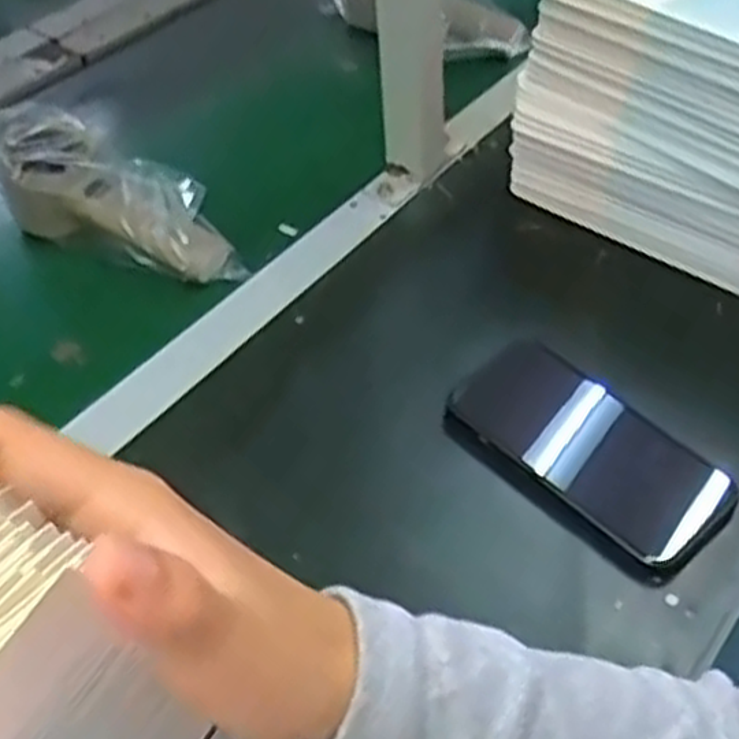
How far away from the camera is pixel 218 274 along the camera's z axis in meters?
0.650

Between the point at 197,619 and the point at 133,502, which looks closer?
the point at 197,619

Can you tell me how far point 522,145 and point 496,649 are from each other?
426 mm

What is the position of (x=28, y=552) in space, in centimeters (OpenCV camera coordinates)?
(-7.9, 4.2, 23.9)

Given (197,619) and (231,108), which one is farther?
(231,108)

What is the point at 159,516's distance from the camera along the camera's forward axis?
0.854 ft

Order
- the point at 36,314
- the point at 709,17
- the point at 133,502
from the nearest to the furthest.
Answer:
the point at 133,502, the point at 709,17, the point at 36,314

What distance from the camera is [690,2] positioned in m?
0.549

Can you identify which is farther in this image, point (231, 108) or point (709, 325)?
point (231, 108)

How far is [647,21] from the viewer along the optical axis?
0.556m

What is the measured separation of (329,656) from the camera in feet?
0.858

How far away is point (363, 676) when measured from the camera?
270 mm

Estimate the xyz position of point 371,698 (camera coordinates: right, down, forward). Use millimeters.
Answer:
(1, 87, 270)

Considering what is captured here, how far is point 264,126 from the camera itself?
2.890 ft

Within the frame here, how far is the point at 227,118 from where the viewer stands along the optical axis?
2.885 feet

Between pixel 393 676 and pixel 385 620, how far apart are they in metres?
0.015

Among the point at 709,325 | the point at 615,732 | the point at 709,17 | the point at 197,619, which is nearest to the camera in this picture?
the point at 197,619

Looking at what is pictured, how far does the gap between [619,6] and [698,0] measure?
43 millimetres

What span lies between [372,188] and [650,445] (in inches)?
10.98

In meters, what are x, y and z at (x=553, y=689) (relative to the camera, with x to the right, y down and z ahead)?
(0.053, 0.093, 0.296)

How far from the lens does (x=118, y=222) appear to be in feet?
2.110

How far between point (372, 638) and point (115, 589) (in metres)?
0.099

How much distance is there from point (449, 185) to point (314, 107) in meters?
0.235
